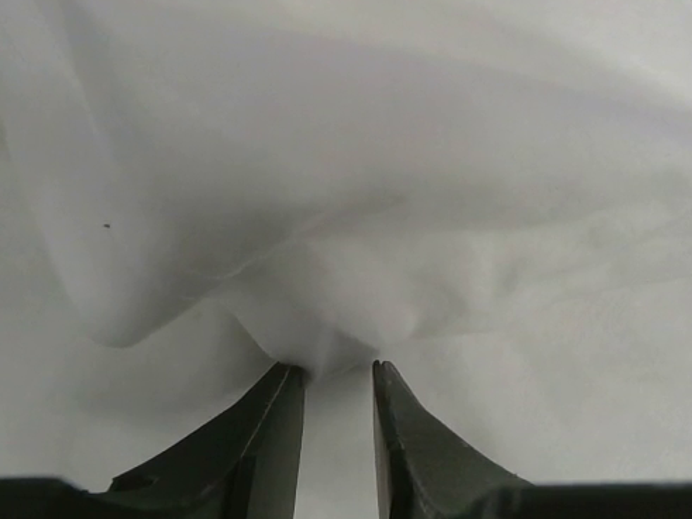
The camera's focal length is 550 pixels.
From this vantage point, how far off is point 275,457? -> From the lens, point 275,457 is about 10.2 cm away.
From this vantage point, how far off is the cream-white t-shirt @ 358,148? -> From the lens, the cream-white t-shirt @ 358,148 is about 13.0 cm away.
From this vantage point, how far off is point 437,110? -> From the lens, point 437,110 is about 13.2 cm away.
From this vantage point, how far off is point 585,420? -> From the lens, point 585,420 is about 17.7 cm away.
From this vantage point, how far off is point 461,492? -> From the lens, point 461,492 is about 6.5 cm away.
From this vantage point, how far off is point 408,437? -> From the lens, point 408,437 is about 8.9 cm away.
